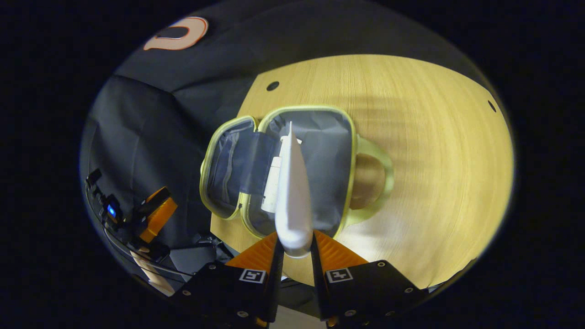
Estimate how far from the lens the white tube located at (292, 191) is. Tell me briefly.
The estimated depth of the white tube located at (292, 191) from the camera is 10.1 centimeters.
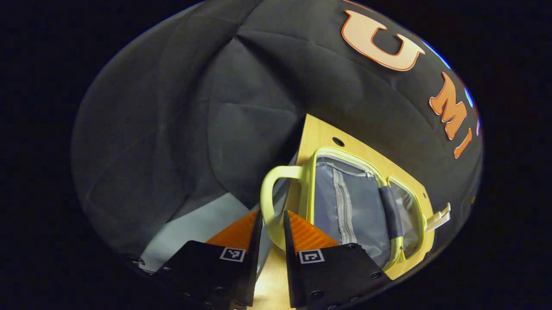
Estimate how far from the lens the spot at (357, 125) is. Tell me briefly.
The estimated depth of the spot at (357, 125) from the camera is 54.0 centimeters.
